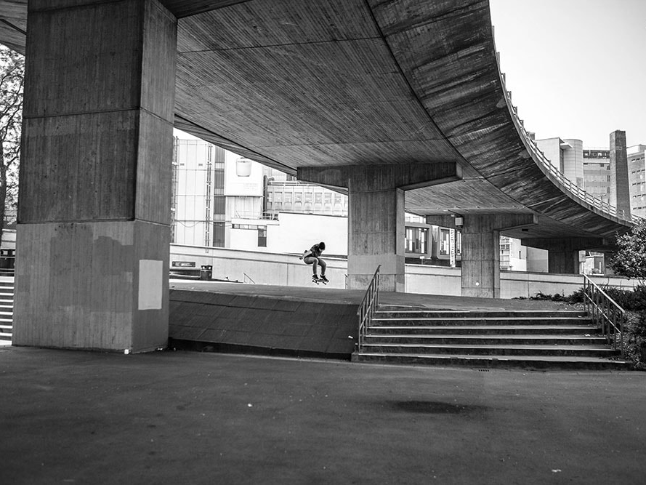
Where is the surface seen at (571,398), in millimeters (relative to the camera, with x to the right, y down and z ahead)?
(3383, 2117, 8313)

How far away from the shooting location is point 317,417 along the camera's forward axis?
6570 mm

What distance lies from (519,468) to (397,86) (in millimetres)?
15869

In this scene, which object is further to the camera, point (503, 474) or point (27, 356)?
point (27, 356)

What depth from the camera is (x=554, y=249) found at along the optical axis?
63.7 metres

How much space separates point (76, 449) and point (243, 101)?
1784 cm

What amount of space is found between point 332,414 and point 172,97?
9.06 m

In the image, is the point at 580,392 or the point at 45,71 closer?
the point at 580,392

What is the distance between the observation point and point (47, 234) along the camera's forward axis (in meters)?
12.5

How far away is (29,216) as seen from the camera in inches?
496

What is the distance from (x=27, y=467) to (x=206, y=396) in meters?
3.19

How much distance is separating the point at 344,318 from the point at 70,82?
827cm

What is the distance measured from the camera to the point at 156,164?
1273cm

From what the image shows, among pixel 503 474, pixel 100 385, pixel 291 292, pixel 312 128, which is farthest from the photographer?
pixel 312 128

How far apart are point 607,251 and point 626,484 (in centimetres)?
7373

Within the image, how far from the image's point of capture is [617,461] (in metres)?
5.15

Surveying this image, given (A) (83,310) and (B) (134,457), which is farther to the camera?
(A) (83,310)

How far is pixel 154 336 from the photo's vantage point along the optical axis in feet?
42.3

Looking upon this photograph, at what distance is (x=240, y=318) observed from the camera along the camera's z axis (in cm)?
1531

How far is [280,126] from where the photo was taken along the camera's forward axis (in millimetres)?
24701

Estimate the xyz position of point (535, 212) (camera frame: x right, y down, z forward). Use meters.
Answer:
(15.28, -2.15, 43.96)

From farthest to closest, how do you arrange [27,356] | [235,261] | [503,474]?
[235,261] > [27,356] > [503,474]

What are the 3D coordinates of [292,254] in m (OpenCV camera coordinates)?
(-2.54, 0.96, 50.44)
